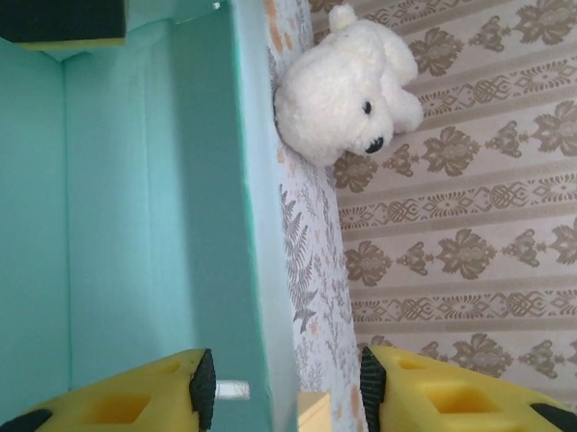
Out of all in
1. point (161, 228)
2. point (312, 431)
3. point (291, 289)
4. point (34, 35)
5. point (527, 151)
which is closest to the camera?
point (34, 35)

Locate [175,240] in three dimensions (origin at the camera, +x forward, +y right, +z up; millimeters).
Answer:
(142, -43, -9)

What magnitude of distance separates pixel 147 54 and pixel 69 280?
9.8cm

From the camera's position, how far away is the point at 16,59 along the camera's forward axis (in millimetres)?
146

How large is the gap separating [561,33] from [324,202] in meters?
0.36

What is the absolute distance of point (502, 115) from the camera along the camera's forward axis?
19.45 inches

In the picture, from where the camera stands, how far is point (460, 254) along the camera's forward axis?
51.3 centimetres

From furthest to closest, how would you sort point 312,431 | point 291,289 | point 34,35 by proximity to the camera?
point 291,289, point 312,431, point 34,35

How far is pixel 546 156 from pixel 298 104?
34.0 centimetres

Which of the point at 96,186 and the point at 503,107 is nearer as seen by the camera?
the point at 96,186

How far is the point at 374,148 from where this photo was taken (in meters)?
0.38

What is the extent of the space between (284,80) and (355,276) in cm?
32.1

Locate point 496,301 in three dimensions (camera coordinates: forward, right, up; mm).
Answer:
(496, 275, -113)

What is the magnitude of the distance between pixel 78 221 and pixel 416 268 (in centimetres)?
47.2

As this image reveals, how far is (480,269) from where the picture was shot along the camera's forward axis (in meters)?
0.50

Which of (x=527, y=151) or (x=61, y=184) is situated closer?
(x=61, y=184)

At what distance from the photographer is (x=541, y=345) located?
18.69 inches

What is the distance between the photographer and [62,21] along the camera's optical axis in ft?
0.36

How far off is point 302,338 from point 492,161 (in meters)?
0.34

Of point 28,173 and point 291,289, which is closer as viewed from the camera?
point 28,173

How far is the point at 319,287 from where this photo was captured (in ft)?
1.43

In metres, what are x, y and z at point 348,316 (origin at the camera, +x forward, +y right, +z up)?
(0.521, 0.083, -0.140)

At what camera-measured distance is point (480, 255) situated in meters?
0.50
